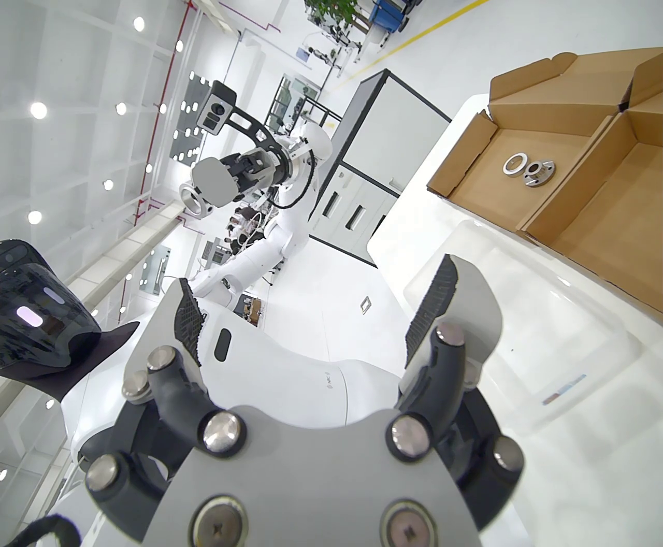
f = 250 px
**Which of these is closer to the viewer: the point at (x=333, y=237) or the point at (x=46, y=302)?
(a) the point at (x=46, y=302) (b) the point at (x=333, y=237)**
a

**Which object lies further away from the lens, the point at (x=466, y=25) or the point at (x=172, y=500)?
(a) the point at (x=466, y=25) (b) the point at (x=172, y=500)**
a

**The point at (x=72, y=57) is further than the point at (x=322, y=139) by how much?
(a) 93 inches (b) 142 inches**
a

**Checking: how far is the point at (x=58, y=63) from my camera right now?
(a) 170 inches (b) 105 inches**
b

